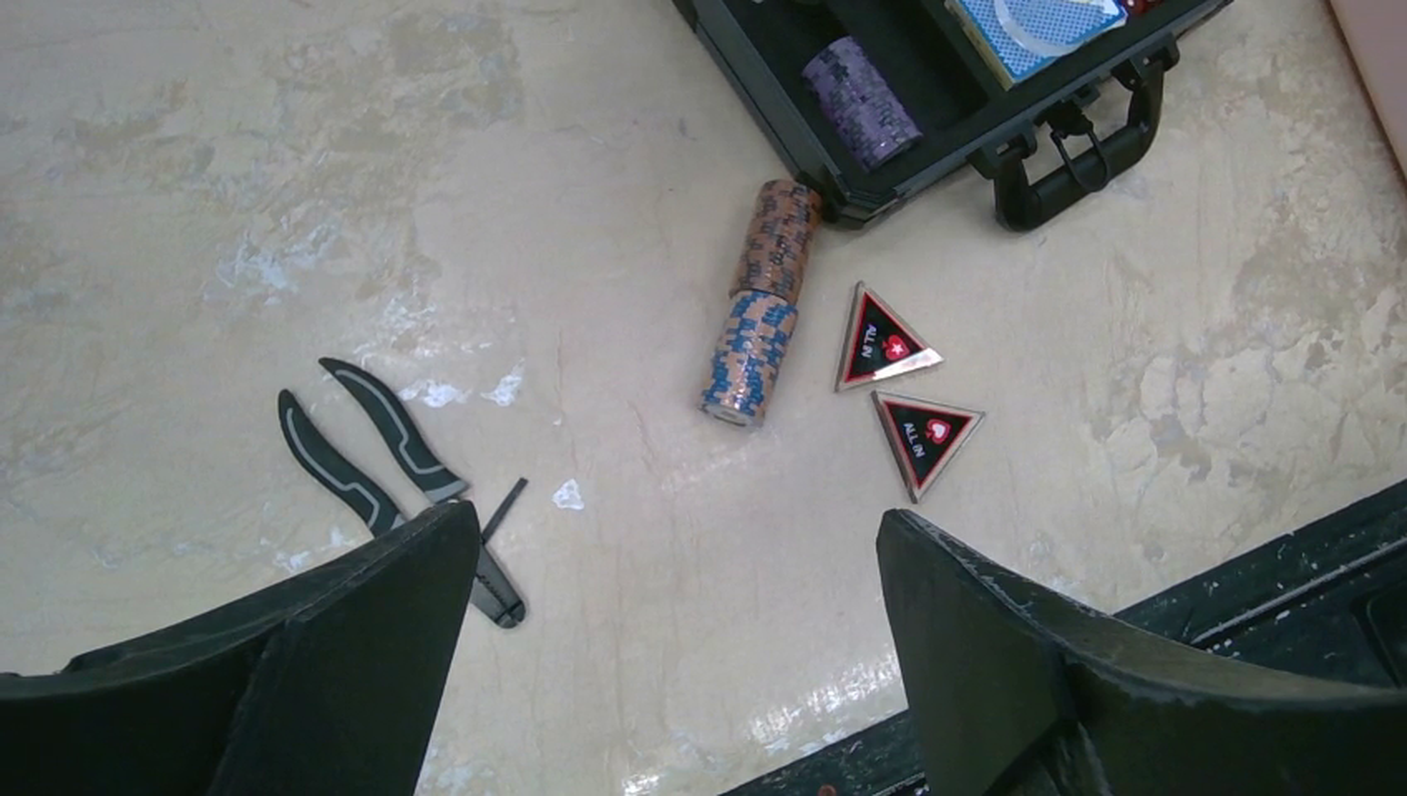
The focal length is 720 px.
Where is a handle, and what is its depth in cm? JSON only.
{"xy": [1027, 203], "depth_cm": 43.6}
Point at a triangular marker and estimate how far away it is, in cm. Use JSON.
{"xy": [886, 352], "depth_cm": 43.0}
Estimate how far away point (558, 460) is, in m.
0.402
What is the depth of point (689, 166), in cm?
44.0
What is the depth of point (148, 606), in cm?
36.4
